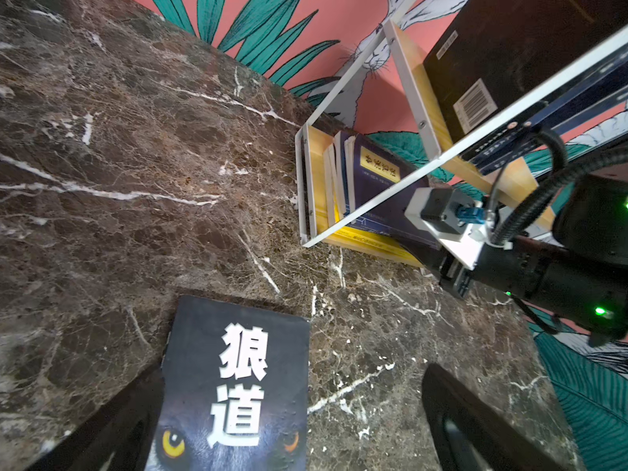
1. The spot at pixel [11, 292] is it farther from camera than the spot at pixel [470, 111]? Reply YES or NO.
NO
2. The spot at pixel [174, 342] is how far from the camera?
Looks like 22.8 cm.
3. Kindly provide the distance between the spot at pixel [320, 36] and the spot at pixel [11, 292].
Roughly 51.5 cm in a straight line.
4. Which lies at a shorter distance from the camera: the spot at pixel [271, 441] or the spot at pixel [320, 36]?
The spot at pixel [271, 441] is the nearer one.
5. Say the depth of the spot at pixel [296, 411].
I'd estimate 26.9 cm.
6. What's the range from the camera to the spot at pixel [44, 31]?
26.8 cm or so.
